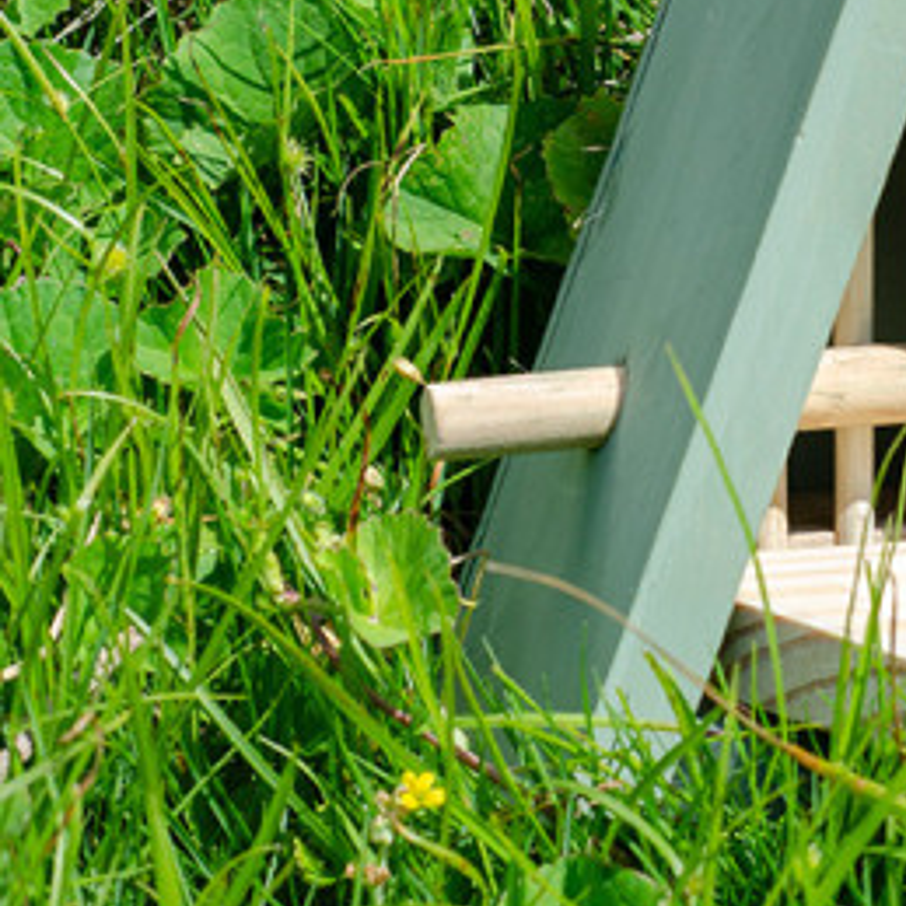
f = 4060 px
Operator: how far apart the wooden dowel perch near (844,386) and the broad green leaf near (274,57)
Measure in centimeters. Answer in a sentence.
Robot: A string stretched from the wooden dowel perch near (844,386) to the broad green leaf near (274,57) would measure 16.5 cm.
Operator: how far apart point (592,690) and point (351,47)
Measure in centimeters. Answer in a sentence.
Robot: A string stretched from point (592,690) to point (351,47) would measure 18.7 cm.
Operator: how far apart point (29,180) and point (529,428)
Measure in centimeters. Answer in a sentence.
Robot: A string stretched from point (29,180) to point (529,428) would measure 16.4 cm.
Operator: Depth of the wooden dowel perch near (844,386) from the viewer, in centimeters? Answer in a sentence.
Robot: The wooden dowel perch near (844,386) has a depth from the camera of 70.4 cm.
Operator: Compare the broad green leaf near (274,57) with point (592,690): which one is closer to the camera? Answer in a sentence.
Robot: In this photo, of the broad green leaf near (274,57) and point (592,690), the one closer to the camera is point (592,690).
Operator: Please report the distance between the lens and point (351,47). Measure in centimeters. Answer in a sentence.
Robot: Seen from the camera, point (351,47) lies at a depth of 82.3 cm.
